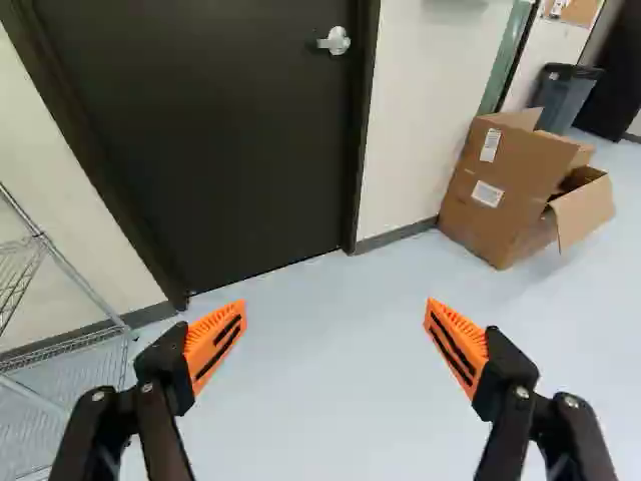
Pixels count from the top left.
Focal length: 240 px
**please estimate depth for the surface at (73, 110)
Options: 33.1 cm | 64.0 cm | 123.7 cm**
64.0 cm

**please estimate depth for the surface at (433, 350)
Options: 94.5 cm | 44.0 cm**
94.5 cm

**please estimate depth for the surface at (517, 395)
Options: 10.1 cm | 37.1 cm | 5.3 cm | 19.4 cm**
10.1 cm

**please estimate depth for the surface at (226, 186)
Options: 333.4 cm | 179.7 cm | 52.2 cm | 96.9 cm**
96.9 cm

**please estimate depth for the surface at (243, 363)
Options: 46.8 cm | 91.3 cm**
91.3 cm

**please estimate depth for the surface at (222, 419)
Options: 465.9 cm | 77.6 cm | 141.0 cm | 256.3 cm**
77.6 cm

